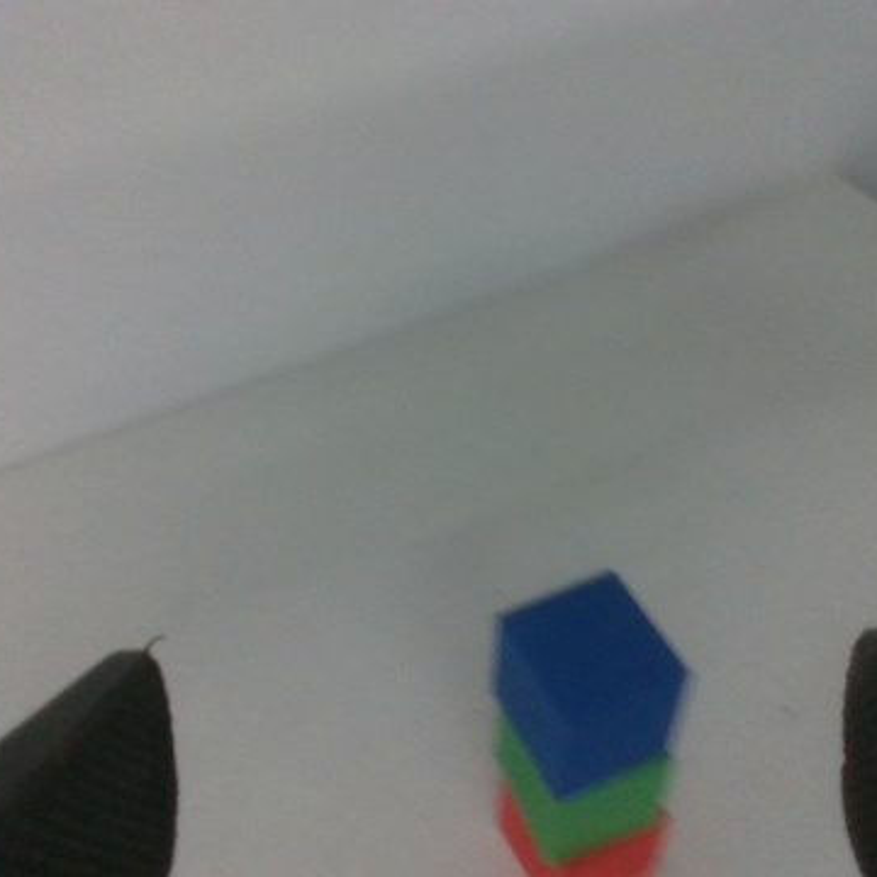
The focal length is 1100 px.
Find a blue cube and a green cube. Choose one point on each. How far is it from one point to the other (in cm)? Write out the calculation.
Blue cube: at (588, 668), depth ~ 38.3 cm
Green cube: at (583, 819), depth ~ 42.4 cm
Difference in the image plane ~ 6.6 cm
Depth difference = 42.4 - 38.3 = 4.1 cm
Total distance = sqrt(difference in the image plane**2 + depth difference**2) = sqrt(6.6**2 + 4.1**2) = 7.8 cm
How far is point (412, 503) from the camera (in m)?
0.647
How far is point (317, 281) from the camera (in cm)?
70.3
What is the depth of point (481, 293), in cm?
79.1
